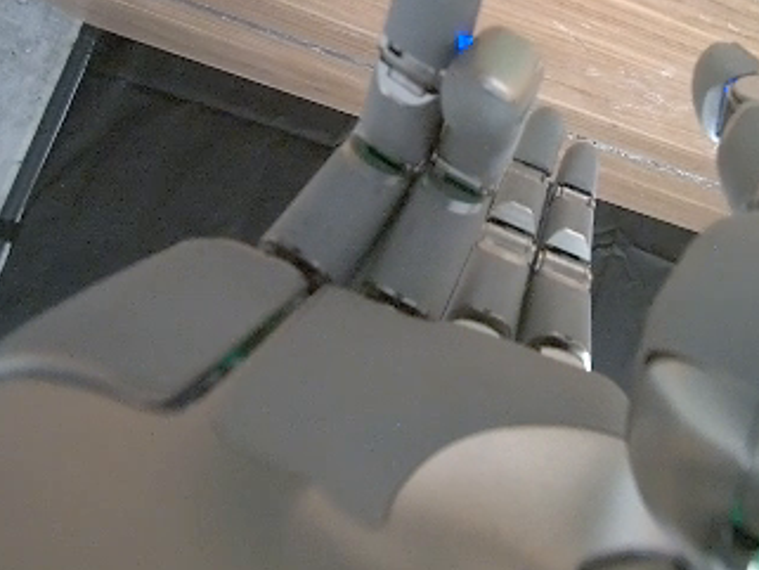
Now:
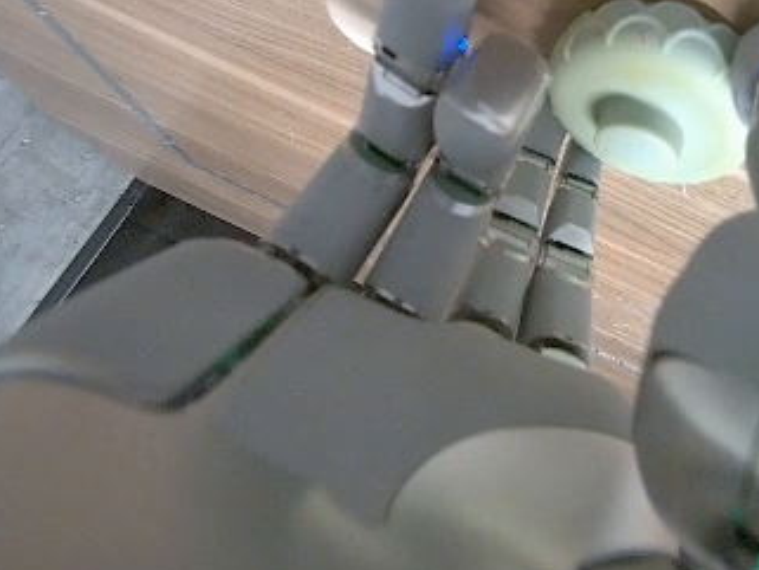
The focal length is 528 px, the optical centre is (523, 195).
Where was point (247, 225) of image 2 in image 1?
[219, 62]
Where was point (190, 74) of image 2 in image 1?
out of view
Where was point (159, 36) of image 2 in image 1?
out of view
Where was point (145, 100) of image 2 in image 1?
out of view
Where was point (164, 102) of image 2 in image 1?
out of view
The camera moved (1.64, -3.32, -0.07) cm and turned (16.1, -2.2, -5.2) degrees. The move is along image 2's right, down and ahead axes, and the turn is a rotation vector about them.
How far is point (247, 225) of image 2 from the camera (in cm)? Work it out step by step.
Same point in image 1: (219, 62)
Lens distortion: small, but non-square pixels can throw off triangulation
Estimated depth: about 69.3 cm
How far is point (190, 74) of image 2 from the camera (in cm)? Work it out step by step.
Same point in image 1: out of view, so can't triangulate
Estimated depth: about 32.2 cm
